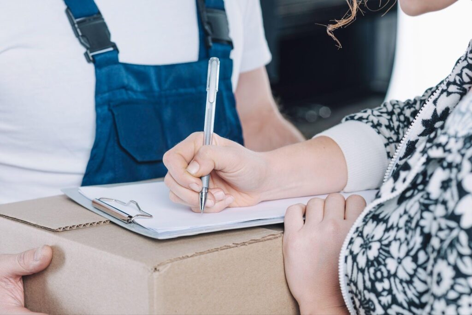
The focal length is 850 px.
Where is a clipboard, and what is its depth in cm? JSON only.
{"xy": [150, 233], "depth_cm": 68.6}
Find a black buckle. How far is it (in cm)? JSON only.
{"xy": [92, 34], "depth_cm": 91.2}
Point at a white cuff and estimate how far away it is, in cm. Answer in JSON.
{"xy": [360, 154], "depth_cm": 86.6}
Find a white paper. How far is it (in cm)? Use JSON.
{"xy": [188, 217], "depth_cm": 74.1}
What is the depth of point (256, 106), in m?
1.19
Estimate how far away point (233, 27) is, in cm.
106.9
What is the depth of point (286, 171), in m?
0.83
